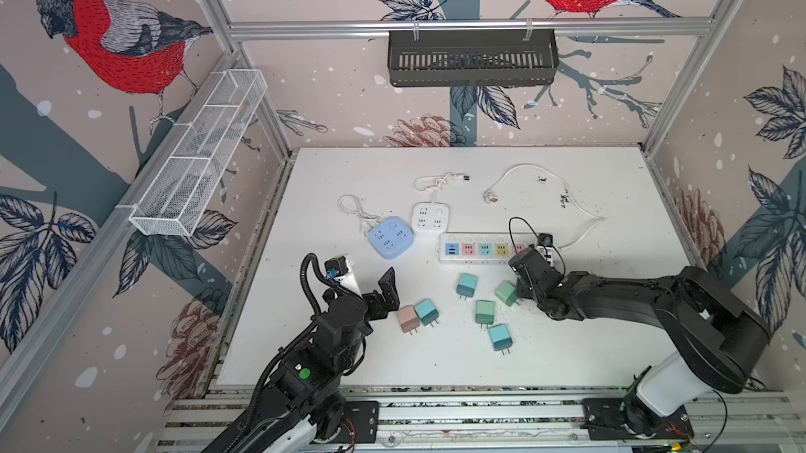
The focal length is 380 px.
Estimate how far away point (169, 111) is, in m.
0.79
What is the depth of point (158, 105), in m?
0.76
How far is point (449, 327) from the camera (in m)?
0.87
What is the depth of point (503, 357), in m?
0.82
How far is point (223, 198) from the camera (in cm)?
96.8
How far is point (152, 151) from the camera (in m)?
0.73
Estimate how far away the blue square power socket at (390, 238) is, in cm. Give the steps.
Actual size ~ 10.4 cm
Endpoints: (376, 252), (405, 224)
Size in the image = sqrt((405 - 376)**2 + (252 - 224)**2) = 40 px
Depth = focal length * actual size / size in the image = 380 * 10.4 / 40 = 98.8 cm
